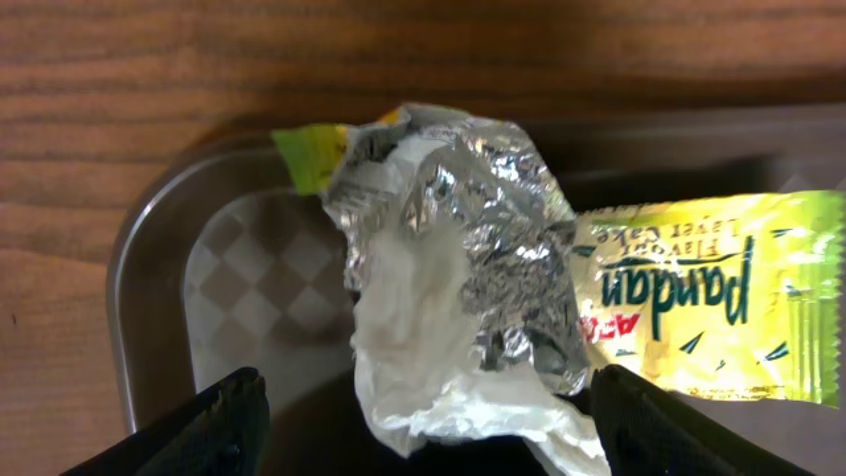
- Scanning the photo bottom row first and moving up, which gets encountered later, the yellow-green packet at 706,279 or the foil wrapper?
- The foil wrapper
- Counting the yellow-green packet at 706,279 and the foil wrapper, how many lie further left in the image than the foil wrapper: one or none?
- None
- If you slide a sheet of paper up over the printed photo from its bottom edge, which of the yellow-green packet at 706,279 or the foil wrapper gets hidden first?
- The yellow-green packet
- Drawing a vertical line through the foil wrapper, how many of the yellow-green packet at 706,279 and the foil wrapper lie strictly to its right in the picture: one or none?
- One
